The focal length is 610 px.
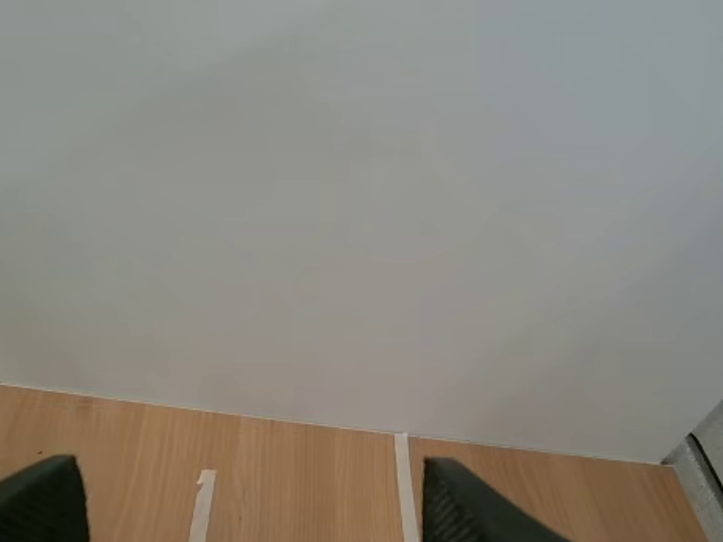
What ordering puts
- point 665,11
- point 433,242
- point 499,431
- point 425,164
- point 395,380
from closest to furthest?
1. point 665,11
2. point 425,164
3. point 433,242
4. point 395,380
5. point 499,431

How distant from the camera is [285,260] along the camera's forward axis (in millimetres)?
413

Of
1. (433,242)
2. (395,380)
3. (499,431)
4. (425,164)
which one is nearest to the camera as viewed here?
(425,164)

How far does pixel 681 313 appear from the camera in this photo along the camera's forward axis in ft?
1.498

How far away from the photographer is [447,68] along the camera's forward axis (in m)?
0.332

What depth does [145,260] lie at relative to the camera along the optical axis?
0.409m

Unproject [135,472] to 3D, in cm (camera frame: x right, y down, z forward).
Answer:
(-17.7, 15.8, 45.7)

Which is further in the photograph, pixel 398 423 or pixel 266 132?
pixel 398 423

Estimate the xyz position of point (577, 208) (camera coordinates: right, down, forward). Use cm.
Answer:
(13.5, -3.9, 39.3)

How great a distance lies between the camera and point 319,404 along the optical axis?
1.694 ft

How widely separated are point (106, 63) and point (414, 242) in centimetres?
21.1

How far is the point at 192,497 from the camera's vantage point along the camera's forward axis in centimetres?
45.2

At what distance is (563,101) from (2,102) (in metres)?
0.311

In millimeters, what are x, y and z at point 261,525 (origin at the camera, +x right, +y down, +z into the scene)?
(-76, 194, 447)

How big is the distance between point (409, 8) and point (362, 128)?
0.222 feet

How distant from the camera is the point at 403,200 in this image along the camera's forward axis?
0.385 m

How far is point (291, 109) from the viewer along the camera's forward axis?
344 millimetres

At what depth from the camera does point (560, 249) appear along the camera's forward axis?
41.4 cm

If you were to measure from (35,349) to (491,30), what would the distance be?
1.305 feet

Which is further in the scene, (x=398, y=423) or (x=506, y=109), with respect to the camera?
(x=398, y=423)

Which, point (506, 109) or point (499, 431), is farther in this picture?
point (499, 431)

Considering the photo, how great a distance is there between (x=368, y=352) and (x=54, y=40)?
0.296m

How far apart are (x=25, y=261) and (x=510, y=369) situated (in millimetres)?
371
